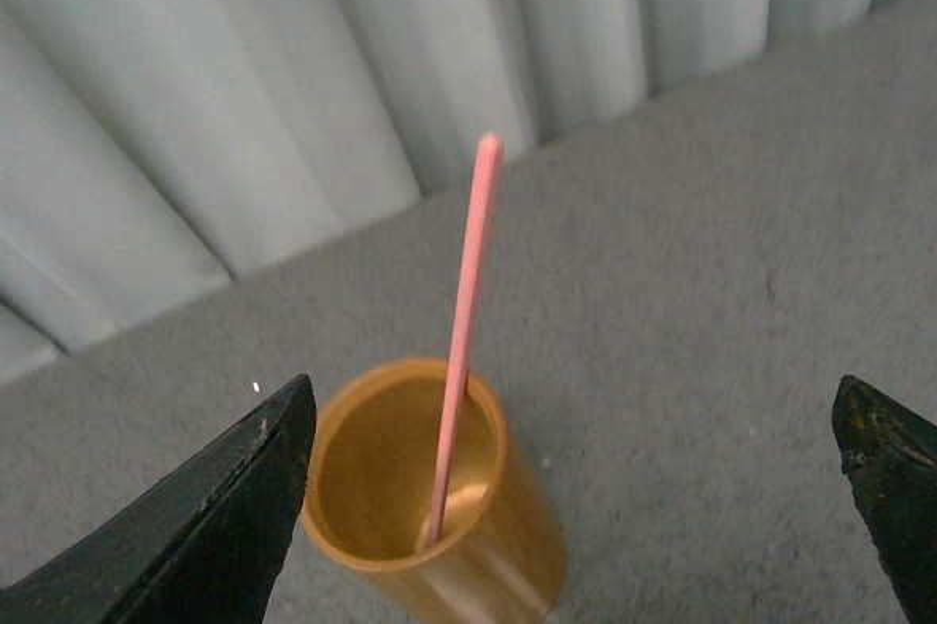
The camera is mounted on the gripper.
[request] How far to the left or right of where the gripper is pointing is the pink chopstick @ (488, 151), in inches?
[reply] left 0.6
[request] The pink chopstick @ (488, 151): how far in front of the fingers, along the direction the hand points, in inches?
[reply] 4.6
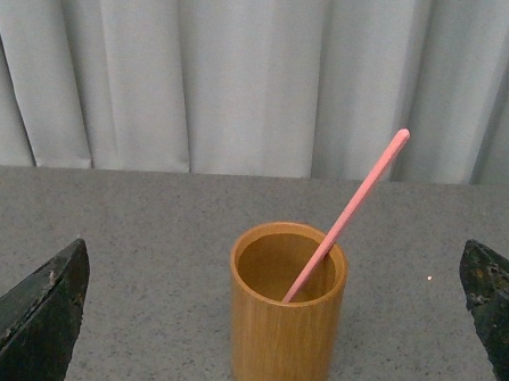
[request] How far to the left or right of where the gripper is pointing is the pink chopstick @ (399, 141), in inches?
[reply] right 4.1
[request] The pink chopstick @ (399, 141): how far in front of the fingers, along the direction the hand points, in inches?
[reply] 7.4
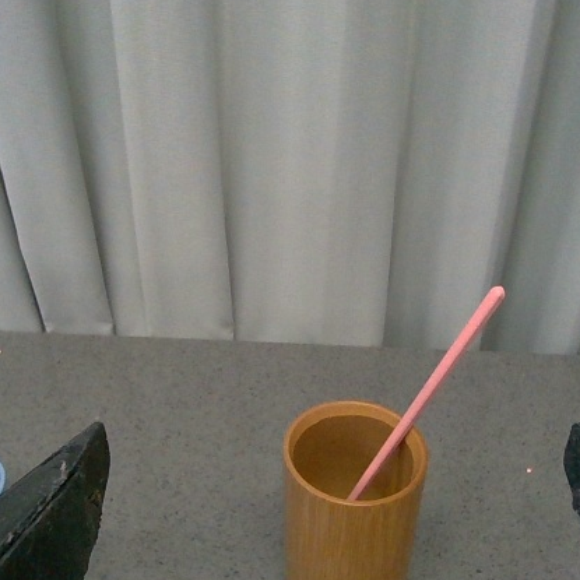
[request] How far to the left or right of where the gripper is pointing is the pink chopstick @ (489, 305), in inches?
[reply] right 4.1
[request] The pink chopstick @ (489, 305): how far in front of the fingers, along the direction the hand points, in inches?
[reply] 7.3
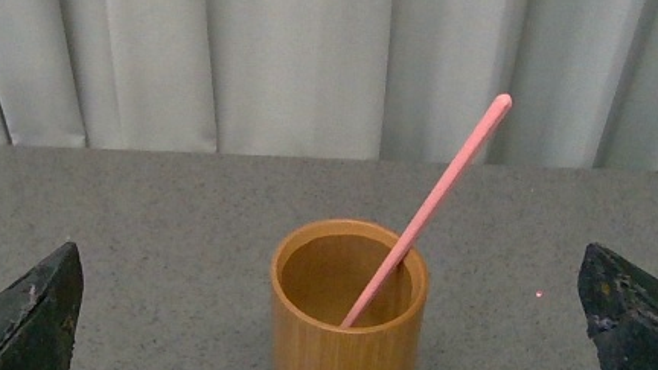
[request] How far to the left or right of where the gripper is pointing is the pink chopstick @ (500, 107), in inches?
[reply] right 4.1
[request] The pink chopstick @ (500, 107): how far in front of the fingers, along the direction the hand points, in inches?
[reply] 7.3
